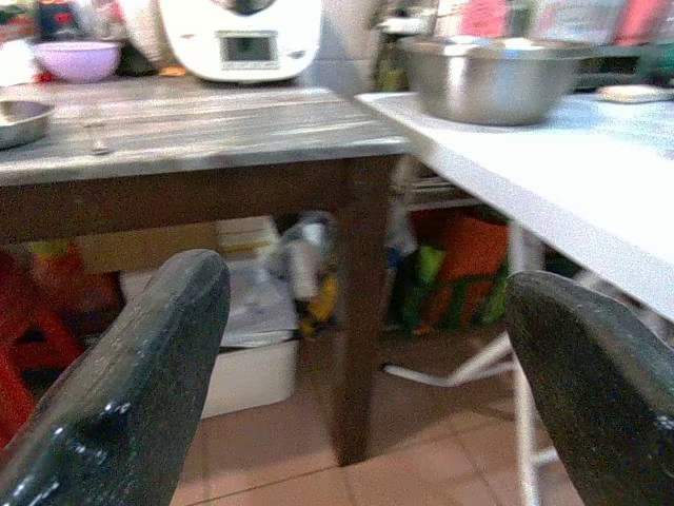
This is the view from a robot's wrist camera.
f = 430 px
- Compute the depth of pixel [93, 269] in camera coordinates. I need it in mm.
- Looks like 977 mm.
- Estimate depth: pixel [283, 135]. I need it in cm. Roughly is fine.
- I'd estimate 53 cm.
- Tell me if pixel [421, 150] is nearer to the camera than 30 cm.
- No
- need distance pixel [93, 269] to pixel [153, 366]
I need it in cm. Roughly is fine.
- 106 cm
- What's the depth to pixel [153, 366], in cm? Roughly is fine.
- Maybe 6 cm.
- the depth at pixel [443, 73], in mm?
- 604 mm, roughly.
